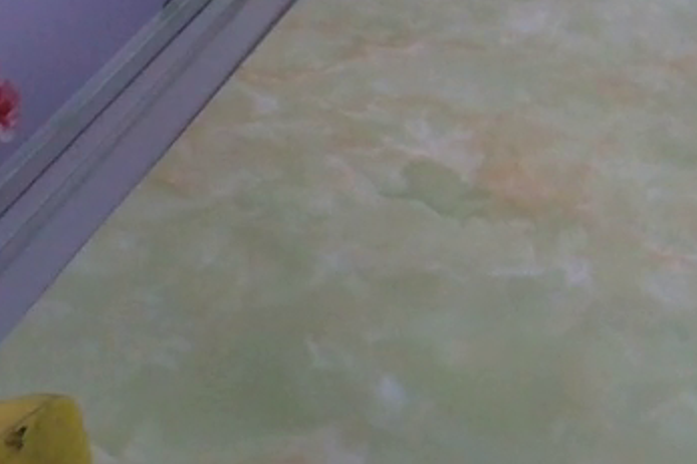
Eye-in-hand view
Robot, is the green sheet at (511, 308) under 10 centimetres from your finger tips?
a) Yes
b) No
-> b
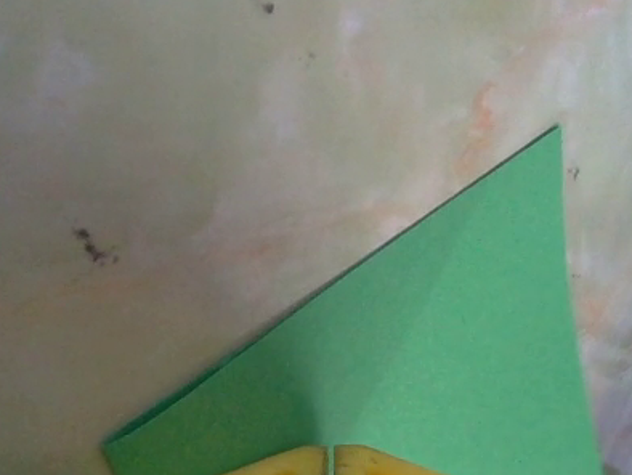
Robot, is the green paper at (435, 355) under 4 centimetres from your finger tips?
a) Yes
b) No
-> a
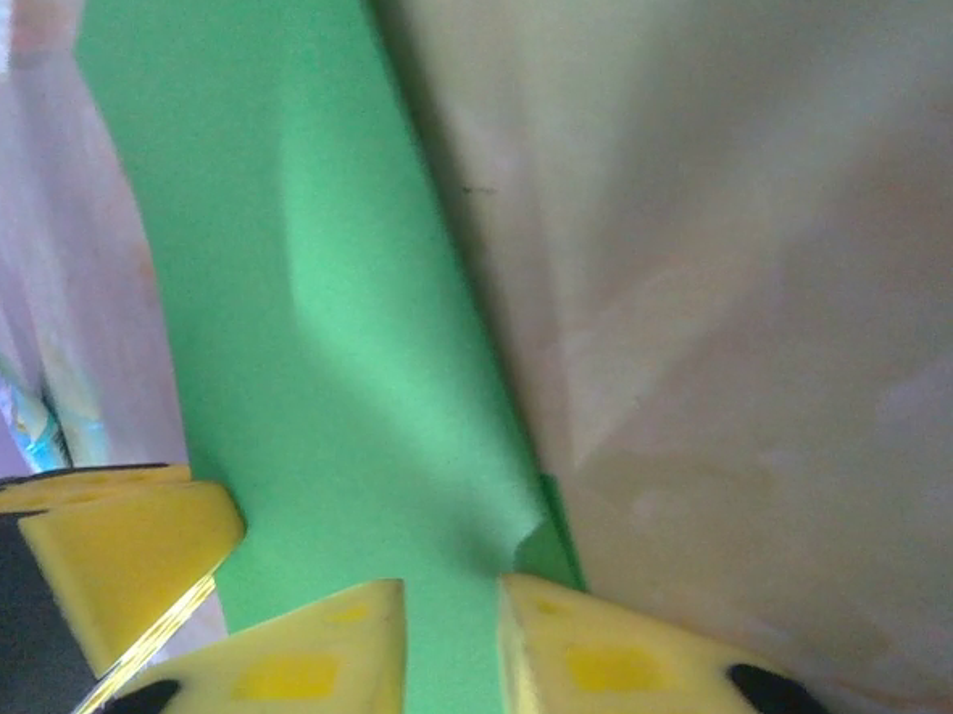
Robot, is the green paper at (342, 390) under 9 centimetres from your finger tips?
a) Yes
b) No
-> a
